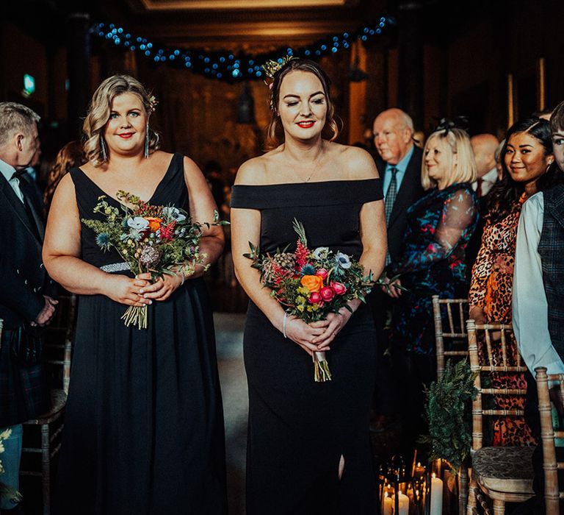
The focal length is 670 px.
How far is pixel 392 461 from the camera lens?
3004mm

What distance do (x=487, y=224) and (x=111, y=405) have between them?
205 cm

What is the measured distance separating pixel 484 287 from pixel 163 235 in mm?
1647

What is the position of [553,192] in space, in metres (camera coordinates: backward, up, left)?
(-2.13, 0.21, -0.87)

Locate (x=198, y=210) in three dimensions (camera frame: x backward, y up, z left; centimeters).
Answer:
(-277, 20, 35)

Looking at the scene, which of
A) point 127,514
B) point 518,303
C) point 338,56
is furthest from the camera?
point 338,56

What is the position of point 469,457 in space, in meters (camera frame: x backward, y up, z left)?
(-2.98, -0.90, -0.84)

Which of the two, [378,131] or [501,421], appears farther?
[378,131]

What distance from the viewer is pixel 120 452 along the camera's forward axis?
8.43 ft

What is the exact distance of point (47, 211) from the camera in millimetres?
3727

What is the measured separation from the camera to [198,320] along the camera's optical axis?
2688 mm

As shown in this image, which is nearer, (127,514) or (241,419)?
(127,514)

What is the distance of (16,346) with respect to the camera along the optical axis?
9.29ft

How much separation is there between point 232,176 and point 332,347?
12934mm

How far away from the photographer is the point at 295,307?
2.18m

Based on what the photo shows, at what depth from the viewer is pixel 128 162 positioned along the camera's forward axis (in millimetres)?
2703

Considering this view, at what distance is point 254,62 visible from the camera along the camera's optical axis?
11219 millimetres

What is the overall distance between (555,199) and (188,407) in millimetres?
1550

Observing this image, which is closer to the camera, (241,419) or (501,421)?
(501,421)

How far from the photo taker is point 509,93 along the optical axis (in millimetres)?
9281

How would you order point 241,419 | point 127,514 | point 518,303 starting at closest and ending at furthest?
1. point 518,303
2. point 127,514
3. point 241,419

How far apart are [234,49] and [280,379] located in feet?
44.1

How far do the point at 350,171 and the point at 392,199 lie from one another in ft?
7.14
